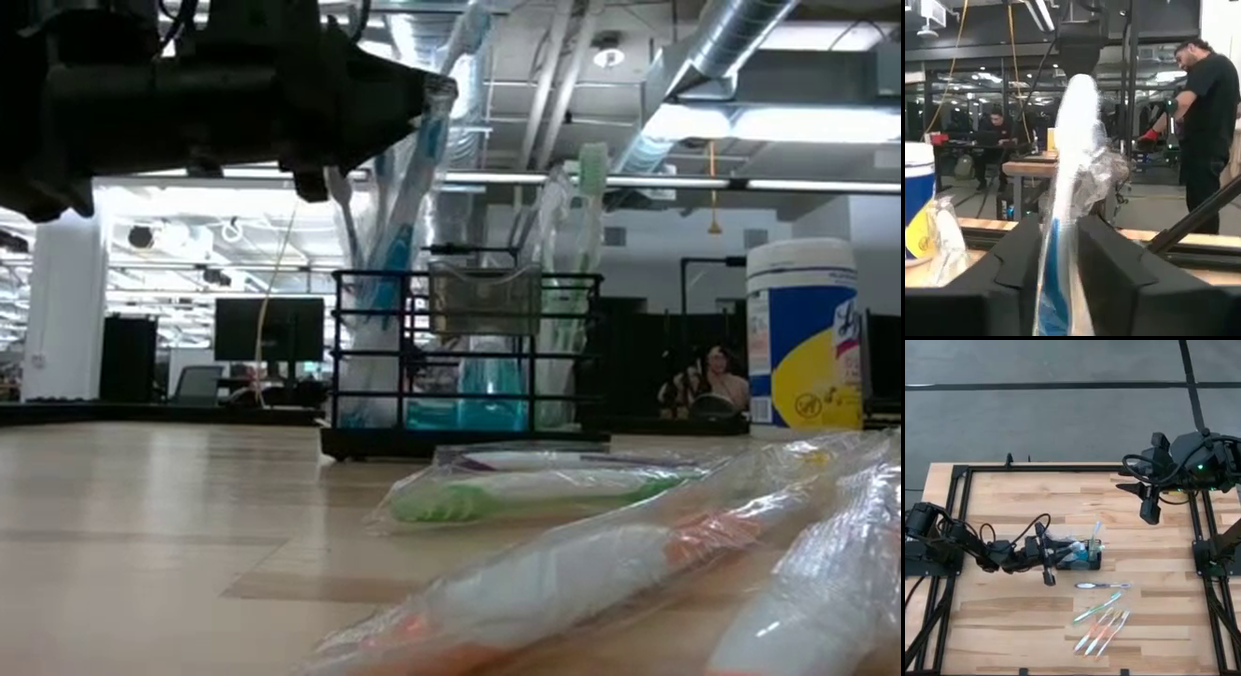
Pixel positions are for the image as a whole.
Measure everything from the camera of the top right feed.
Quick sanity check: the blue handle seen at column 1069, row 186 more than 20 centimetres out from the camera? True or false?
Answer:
false
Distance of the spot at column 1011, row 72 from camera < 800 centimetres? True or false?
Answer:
true
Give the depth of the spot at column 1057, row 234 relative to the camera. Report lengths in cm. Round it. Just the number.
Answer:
10
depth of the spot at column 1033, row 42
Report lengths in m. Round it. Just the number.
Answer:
4.61
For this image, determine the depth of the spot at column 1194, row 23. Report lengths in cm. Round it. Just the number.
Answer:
470
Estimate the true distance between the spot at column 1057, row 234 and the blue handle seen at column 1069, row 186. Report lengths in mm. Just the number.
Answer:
17
